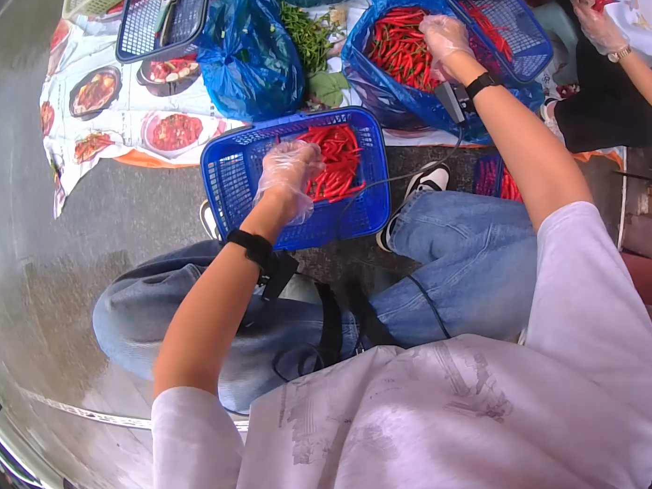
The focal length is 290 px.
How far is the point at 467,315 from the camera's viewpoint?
0.38 metres

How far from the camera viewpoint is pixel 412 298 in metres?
0.45

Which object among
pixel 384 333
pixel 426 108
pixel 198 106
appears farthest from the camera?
pixel 198 106

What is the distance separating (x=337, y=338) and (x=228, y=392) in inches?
7.58

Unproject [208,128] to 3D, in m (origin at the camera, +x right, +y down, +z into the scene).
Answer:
(-0.307, -0.286, 0.650)

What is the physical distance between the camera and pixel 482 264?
38.3 cm

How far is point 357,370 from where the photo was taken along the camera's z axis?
302 millimetres

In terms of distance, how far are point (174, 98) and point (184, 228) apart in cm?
35.0

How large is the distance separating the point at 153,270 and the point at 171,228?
0.38 meters

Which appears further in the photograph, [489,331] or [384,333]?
[384,333]

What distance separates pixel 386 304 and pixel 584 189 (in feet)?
1.15

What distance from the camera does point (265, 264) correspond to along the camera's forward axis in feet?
1.20

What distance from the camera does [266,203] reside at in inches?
14.94

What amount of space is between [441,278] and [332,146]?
1.113ft

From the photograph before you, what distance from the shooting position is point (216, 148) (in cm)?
50.5

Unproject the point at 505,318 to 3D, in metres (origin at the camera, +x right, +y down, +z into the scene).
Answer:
(0.247, 0.107, 0.338)

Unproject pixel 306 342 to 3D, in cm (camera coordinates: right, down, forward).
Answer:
(-3.2, 14.8, 42.1)

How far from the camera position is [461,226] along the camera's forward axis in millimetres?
449

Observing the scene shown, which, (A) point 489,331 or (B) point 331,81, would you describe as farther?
(B) point 331,81

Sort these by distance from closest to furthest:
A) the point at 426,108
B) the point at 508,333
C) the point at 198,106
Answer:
1. the point at 508,333
2. the point at 426,108
3. the point at 198,106

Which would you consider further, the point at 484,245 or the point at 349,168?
the point at 349,168

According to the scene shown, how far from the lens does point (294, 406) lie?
280mm

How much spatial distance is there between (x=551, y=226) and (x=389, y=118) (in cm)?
50.5
